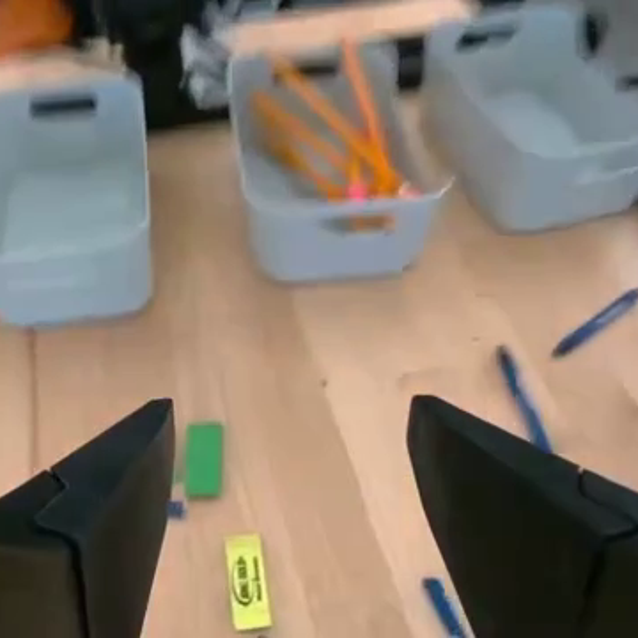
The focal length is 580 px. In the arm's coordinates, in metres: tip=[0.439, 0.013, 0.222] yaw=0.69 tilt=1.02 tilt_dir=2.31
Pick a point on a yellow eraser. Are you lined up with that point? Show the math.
Yellow eraser: pixel (241, 546)
Spot straight below the gripper: (291, 635)
Gap right in the picture ≈ -0.025 m
Gap up in the picture ≈ 0.044 m
Picture right, in the arm's axes = (cos(yaw), sin(yaw)) = (cos(0.69), sin(0.69)) = (0.771, 0.637)
Picture up, in the arm's axes = (-sin(yaw), cos(yaw)) = (-0.637, 0.771)
Move = gap right × picture right + gap up × picture up = -0.025 × (0.771, 0.637) + 0.044 × (-0.637, 0.771) = (-0.047, 0.018) m
Goal = tip + move = (0.439, 0.013) + (-0.047, 0.018) = (0.392, 0.031) m
Length of the move = √((-0.047)² + 0.018²) = 0.050 m
Lined up (within 0.02 m)? 0.050 ≥ 0.02, so no
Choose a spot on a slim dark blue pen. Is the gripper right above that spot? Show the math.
Slim dark blue pen: pixel (431, 583)
Spot straight below the gripper: (291, 635)
Gap right in the picture ≈ 0.075 m
Gap up in the picture ≈ 0.024 m
Picture right, in the arm's axes = (cos(yaw), sin(yaw)) = (cos(0.69), sin(0.69)) = (0.771, 0.637)
Picture up, in the arm's axes = (-sin(yaw), cos(yaw)) = (-0.637, 0.771)
Move = gap right × picture right + gap up × picture up = 0.075 × (0.771, 0.637) + 0.024 × (-0.637, 0.771) = (0.043, 0.066) m
Goal = tip + move = (0.439, 0.013) + (0.043, 0.066) = (0.482, 0.079) m
Length of the move = √(0.043² + 0.066²) = 0.079 m
Lined up (within 0.02 m)? 0.079 ≥ 0.02, so no
